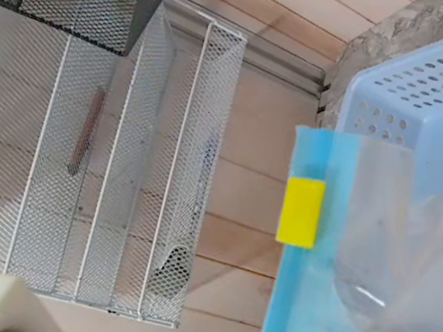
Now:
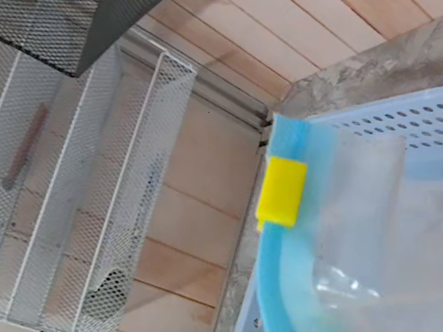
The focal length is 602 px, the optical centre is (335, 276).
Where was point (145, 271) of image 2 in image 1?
[209, 247]
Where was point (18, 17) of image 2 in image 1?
[67, 0]
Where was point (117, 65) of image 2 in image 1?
[169, 42]
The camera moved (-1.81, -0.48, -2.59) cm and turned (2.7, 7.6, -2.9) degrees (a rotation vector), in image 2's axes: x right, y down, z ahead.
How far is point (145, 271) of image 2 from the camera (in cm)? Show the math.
Same point in image 1: (209, 247)
Lens distortion: small
With the camera's turn undone = (209, 247) rotated by (-2.7, -7.6, 2.9) degrees = (124, 266)
Disparity in x = 124 - 145 = -21 px
Pixels from centre = 124 - 335 = -211 px
Depth = (focal length * move right - pixels from centre * move ahead) / disparity = (602 * (-1.81) - (-211) * (-2.59)) / (-21) = (-1089.62 - 546.49) / (-21) = -1636.11 / (-21) = 77.9 cm
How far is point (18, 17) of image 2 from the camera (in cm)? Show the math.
Same point in image 1: (67, 0)
Lens distortion: small, but non-square pixels can throw off triangulation
Estimated depth ≈ 60.3 cm
